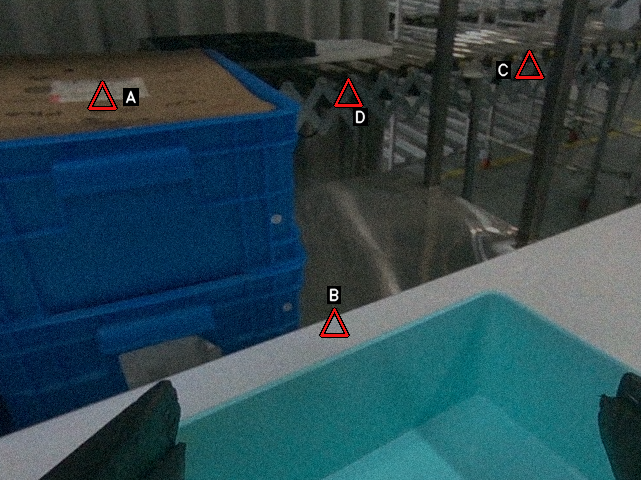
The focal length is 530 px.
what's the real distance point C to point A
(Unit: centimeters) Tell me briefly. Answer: The distance from point C to point A is 170.0 centimeters.
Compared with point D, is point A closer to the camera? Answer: Yep
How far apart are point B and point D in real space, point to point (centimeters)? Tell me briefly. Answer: The 3D distance between point B and point D comes to 113.8 centimeters.
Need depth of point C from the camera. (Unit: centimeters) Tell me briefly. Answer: Point C is at a depth of 189.1 centimeters.
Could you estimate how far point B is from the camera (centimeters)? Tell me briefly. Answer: The camera sees point B at a depth of 54.5 centimeters.
